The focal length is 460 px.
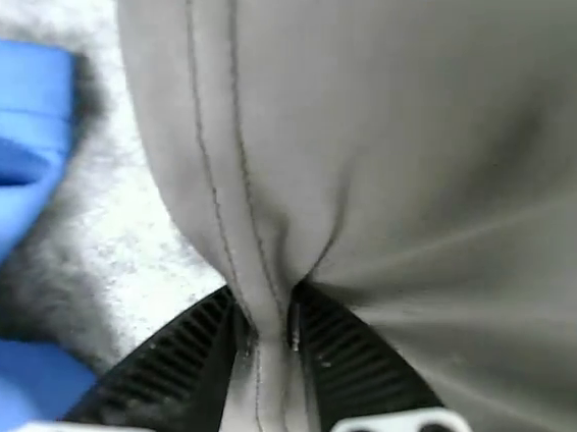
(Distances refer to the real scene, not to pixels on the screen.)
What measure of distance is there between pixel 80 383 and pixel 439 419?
83mm

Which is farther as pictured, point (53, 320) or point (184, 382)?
point (53, 320)

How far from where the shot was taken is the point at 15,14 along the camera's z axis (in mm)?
74

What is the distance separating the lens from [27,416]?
0.092 m

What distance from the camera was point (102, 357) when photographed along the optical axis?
0.125 metres

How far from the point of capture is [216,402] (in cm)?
10.0

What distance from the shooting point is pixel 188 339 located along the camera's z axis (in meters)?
0.100

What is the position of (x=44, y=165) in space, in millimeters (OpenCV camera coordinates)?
(-39, -8, 74)

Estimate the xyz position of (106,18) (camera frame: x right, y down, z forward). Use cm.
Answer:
(-3.0, -3.2, 7.5)

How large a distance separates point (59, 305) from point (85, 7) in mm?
72

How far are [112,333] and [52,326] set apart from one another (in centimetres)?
1.5

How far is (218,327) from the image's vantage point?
0.105m

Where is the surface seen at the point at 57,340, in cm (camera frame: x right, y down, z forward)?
(-6.0, 3.2, 12.0)

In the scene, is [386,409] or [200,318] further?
[200,318]

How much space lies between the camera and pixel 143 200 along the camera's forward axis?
9.8cm

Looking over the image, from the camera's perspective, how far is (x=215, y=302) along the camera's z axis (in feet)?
0.368

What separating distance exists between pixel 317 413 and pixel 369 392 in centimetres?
1.1

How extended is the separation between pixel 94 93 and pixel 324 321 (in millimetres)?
68

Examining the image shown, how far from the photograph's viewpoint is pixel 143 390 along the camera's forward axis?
8.6 centimetres

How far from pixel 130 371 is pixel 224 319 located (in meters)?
0.024
